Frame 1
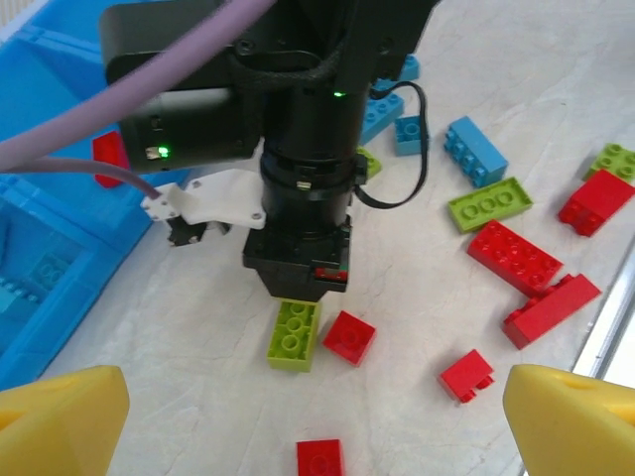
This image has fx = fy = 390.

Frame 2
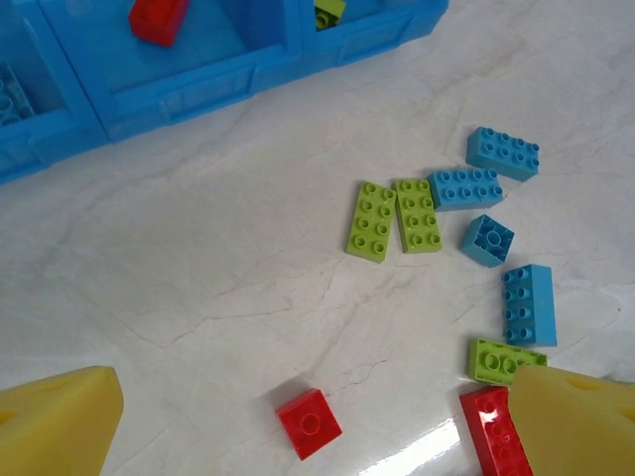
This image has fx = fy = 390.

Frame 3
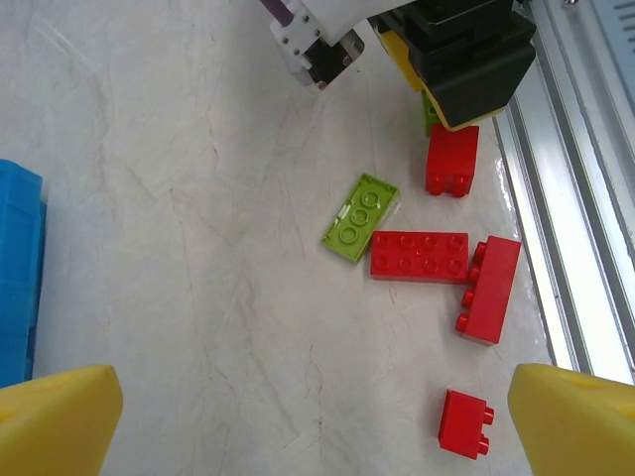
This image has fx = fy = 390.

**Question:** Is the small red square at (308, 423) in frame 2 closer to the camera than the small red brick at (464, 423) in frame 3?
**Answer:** No.

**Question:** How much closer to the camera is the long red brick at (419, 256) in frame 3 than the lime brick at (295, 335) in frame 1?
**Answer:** 0.043 m.

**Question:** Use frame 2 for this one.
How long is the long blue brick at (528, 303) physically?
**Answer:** 0.063 m.

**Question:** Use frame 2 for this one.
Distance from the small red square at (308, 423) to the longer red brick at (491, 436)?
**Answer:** 0.135 m.

